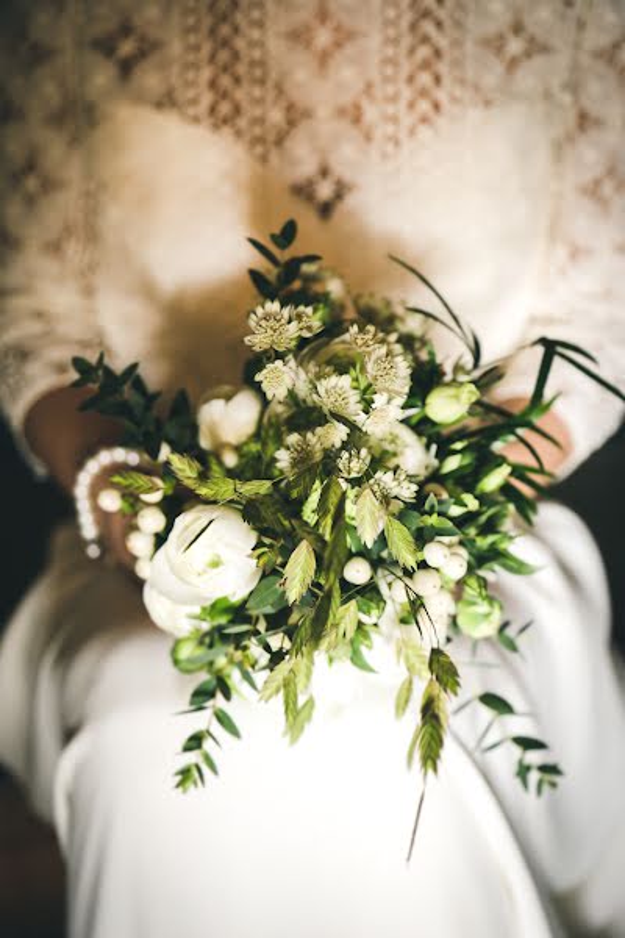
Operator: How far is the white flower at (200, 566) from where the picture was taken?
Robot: 14.7 in
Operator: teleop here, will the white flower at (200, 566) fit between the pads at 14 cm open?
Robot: Yes
